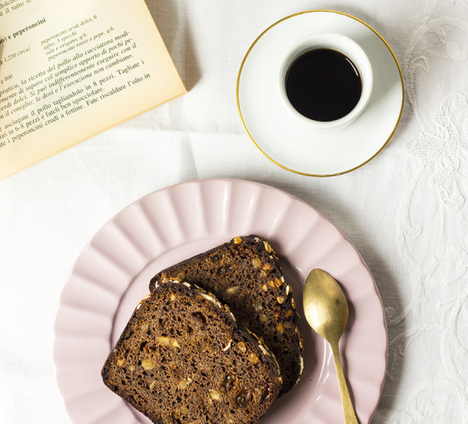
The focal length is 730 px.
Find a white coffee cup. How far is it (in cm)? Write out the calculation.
Location: (341, 48)
Endpoints: (328, 32), (332, 128)
Apparent size = √((332 - 328)² + (128 - 32)²) = 96 px
True size ≈ 6.5 cm
Depth = focal length · true size / apparent size = 730 · 6.5 / 96 = 49.4 cm
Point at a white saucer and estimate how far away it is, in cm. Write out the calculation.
Location: (299, 134)
Endpoints: (242, 66), (393, 133)
Apparent size = √((393 - 242)² + (133 - 66)²) = 165 px
True size ≈ 11.9 cm
Depth = focal length · true size / apparent size = 730 · 11.9 / 165 = 52.6 cm
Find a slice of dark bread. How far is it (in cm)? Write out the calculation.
Location: (250, 295)
Endpoints: (209, 250), (301, 371)
Apparent size = √((301 - 209)² + (371 - 250)²) = 152 px
True size ≈ 10.7 cm
Depth = focal length · true size / apparent size = 730 · 10.7 / 152 = 51.4 cm
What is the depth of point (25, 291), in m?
0.56
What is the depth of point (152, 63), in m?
0.54
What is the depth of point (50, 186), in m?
0.56
